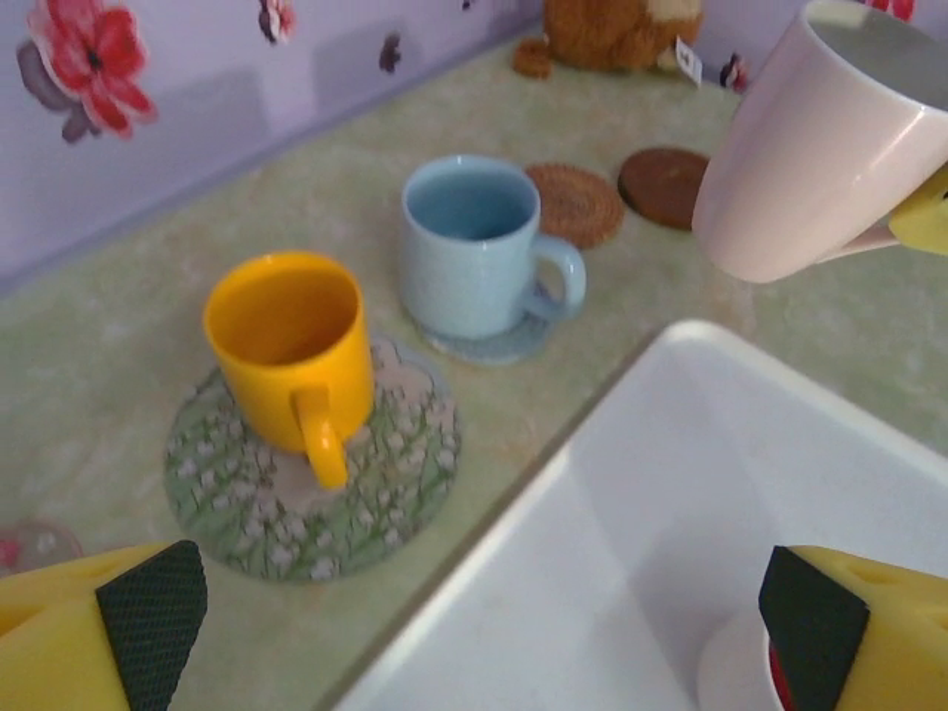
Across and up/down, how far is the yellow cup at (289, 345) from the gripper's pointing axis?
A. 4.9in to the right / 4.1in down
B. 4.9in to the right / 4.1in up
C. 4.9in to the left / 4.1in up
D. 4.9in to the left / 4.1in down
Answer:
D
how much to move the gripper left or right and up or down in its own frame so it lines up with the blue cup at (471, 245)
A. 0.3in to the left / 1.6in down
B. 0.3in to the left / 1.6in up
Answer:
A
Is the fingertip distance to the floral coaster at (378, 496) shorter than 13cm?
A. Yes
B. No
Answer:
B
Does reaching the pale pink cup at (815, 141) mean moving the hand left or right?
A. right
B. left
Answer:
A
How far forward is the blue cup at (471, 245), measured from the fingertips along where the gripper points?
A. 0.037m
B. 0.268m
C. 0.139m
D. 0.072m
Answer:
B
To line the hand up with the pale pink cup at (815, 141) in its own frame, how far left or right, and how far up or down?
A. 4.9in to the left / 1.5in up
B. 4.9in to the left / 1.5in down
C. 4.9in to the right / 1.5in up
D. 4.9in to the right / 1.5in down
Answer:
C
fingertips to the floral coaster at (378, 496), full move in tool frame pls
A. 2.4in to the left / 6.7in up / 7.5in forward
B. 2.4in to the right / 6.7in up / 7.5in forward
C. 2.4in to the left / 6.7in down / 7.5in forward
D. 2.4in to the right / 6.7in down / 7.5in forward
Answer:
C
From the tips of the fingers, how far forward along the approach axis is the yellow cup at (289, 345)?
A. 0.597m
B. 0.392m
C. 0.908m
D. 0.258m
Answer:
D
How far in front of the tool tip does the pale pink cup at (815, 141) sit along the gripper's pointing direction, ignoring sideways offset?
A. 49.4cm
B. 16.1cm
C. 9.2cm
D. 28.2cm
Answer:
B
